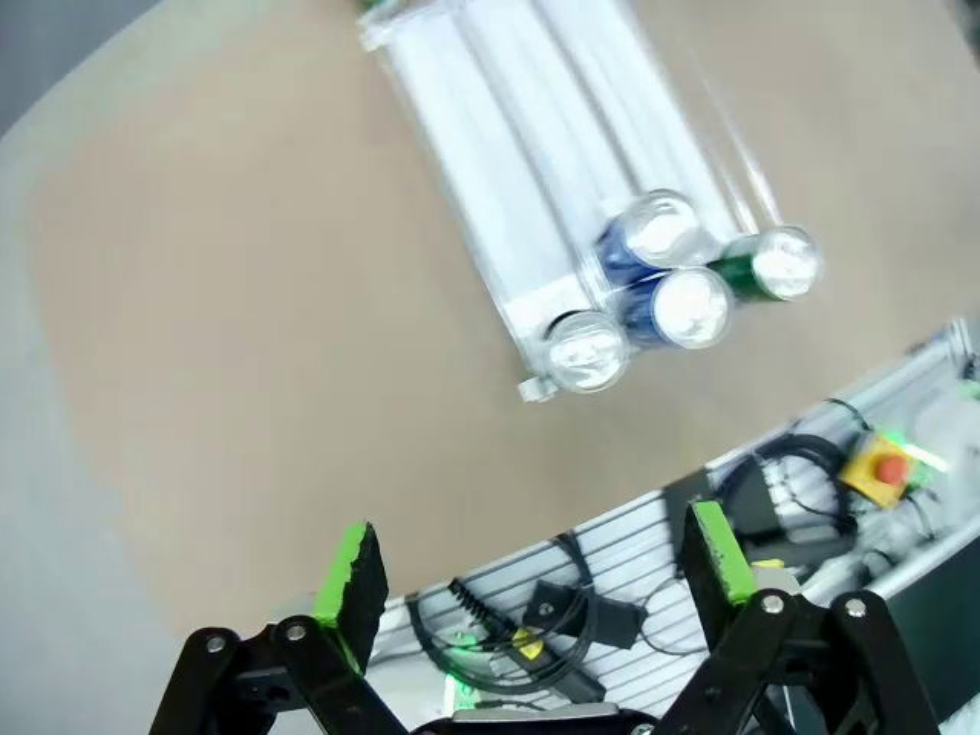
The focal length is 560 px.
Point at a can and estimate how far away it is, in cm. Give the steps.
Pixel: (682, 307)
Edges: (678, 271), (678, 346)
Size in pixels = 346 - 271 = 75 px
Physical size ≈ 4.7 cm
Distance from the camera = focal length * physical size / size in pixels = 560 * 4.7 / 75 = 35.1 cm
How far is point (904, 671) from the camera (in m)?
0.066
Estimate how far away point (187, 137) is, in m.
0.470
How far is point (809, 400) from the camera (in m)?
0.478
